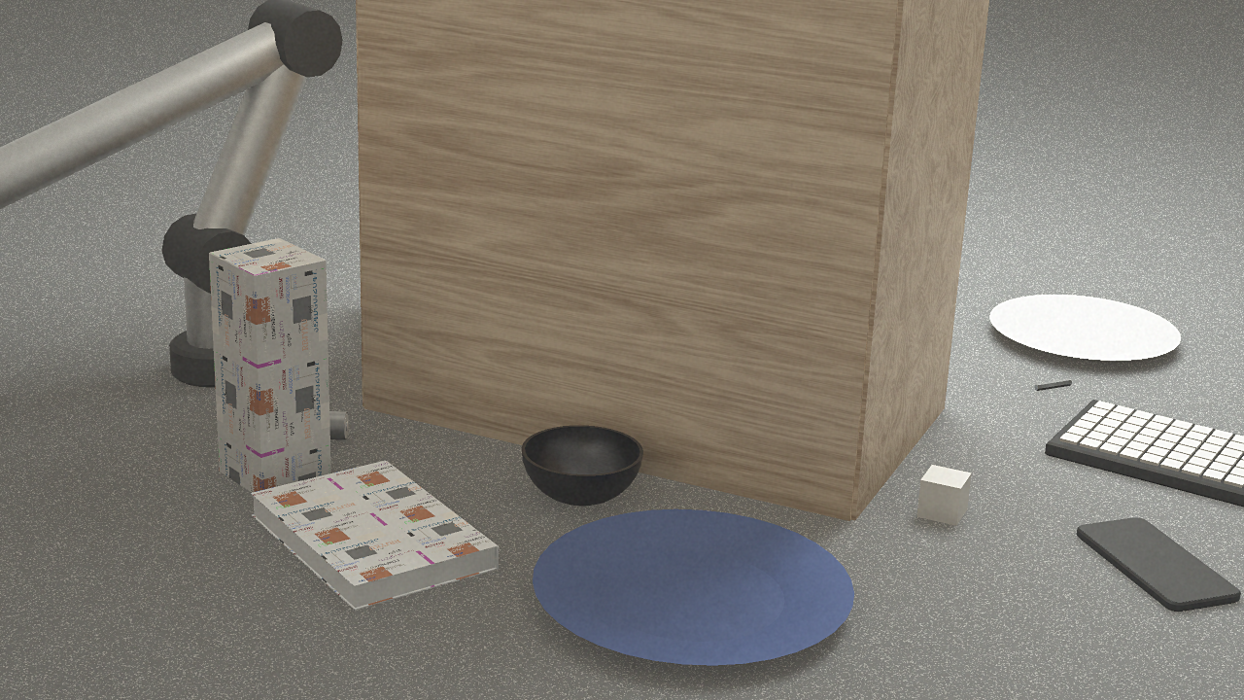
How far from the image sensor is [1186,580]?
1.46 meters

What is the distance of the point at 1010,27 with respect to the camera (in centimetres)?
362.8

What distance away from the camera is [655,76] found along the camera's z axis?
59.01 inches

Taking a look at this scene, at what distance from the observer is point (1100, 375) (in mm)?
1890

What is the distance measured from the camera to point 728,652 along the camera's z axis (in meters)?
1.32

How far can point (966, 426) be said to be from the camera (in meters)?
1.75

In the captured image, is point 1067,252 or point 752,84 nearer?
point 752,84

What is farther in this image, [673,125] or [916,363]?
[916,363]

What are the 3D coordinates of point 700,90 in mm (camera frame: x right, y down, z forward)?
(64, -211, 1486)

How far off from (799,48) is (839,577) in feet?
1.37

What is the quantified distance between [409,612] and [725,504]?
32.4 centimetres

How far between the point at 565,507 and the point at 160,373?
488 millimetres

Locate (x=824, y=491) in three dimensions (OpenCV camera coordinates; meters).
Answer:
(0.173, 0.121, 1.555)

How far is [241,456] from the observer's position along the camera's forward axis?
1560 millimetres

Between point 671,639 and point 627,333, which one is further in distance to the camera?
point 627,333

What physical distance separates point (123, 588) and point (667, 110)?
0.58 m

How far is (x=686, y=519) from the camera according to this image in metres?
1.51

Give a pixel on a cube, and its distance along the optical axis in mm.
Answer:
[944, 495], 1549 mm
